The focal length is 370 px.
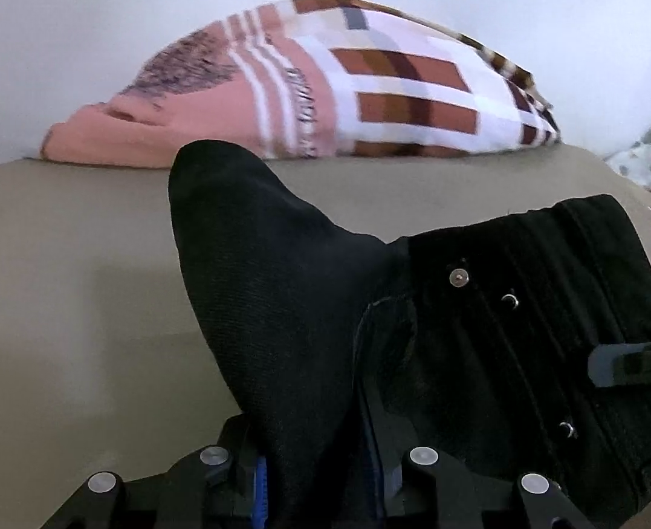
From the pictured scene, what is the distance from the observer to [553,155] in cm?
53.7

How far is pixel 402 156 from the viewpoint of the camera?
16.13 inches

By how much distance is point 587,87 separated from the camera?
618mm

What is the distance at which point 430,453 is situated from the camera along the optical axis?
0.077m

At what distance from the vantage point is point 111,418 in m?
0.188

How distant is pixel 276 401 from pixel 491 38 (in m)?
0.681

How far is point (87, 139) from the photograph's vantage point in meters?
0.335

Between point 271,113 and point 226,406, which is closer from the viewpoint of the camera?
point 226,406

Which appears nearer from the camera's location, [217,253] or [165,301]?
[217,253]

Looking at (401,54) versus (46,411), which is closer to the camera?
(46,411)

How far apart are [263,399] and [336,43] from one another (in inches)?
16.30

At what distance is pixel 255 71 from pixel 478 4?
1.361ft

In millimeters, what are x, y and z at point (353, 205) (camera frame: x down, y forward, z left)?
(-56, 346, -26)

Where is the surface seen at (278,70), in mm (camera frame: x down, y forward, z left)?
(-203, 348, 48)

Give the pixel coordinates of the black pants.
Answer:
(526, 337)

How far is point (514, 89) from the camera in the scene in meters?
0.472

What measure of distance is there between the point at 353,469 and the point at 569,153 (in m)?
0.697

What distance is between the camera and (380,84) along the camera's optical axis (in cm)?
35.7
